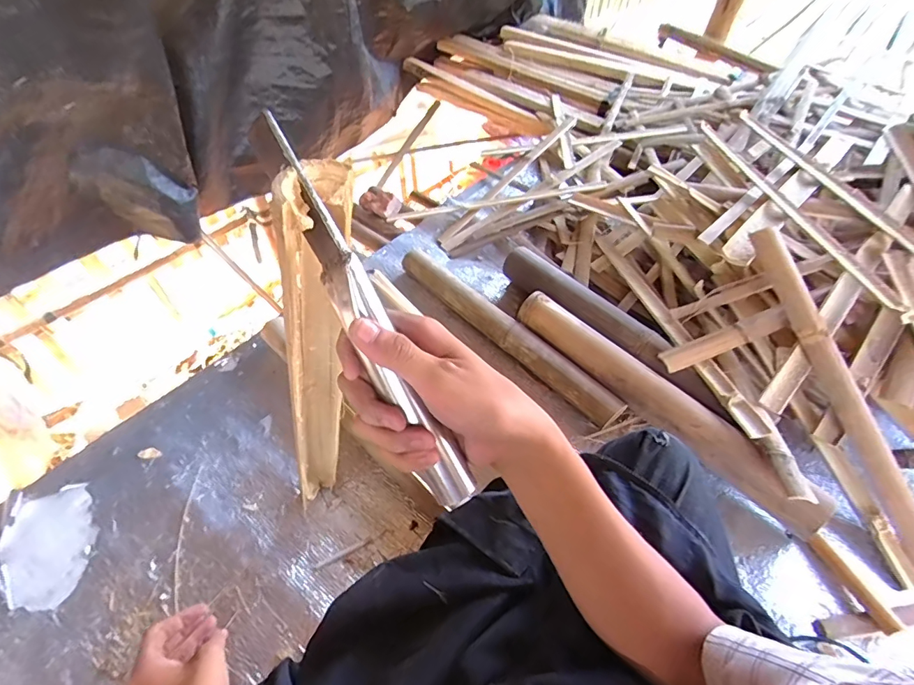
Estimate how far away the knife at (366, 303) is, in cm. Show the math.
Edges: (257, 119), (461, 505)
True span across the line of sight ≈ 28.4 cm
Span in the image = √((461 − 257)² + (505 − 119)²) = 437 px
Focal length ≈ 460 px
Depth = focal length × true span / span in the image = 460 × 28.4 / 437 = 29.9 cm
